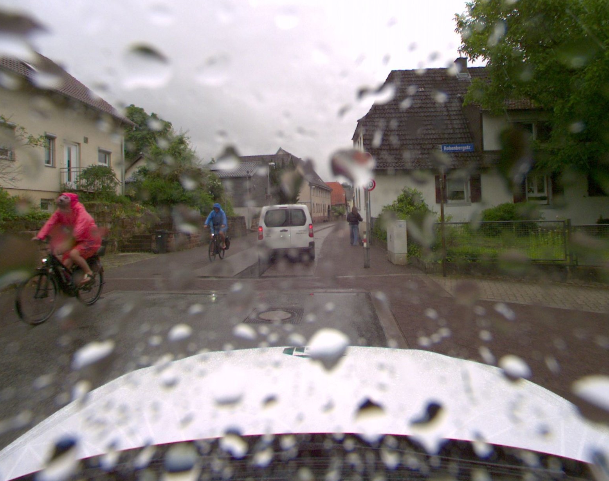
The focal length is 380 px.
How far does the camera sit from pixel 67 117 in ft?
53.0

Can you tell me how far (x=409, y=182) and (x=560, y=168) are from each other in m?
5.85

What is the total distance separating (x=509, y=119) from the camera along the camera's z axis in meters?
17.2

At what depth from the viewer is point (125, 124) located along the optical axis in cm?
2018

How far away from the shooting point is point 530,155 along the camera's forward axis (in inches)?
671

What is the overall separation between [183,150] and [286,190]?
62.4 ft

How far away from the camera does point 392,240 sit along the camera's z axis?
9.76 metres

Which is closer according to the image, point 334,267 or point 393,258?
point 334,267

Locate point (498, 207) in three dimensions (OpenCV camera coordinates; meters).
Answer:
(7.56, -1.32, 14.66)

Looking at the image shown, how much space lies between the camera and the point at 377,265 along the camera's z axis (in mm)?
9184

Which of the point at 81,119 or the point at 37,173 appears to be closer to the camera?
the point at 37,173

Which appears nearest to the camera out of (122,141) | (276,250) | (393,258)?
(393,258)

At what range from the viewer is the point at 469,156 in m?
17.3

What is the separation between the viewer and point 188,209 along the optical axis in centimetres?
1940

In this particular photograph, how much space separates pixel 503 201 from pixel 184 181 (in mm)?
16246

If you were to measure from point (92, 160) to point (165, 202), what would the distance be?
13.7ft

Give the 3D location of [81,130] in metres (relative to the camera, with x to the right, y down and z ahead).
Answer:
(-10.19, -5.02, 17.12)

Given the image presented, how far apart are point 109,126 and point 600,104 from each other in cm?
2146

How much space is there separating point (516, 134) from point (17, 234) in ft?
62.3

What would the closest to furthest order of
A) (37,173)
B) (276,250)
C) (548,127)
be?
(276,250) → (37,173) → (548,127)

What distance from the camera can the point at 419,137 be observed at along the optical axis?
1835 centimetres

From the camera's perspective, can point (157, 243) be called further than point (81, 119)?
No

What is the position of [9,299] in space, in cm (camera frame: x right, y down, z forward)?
(-467, 90, 620)
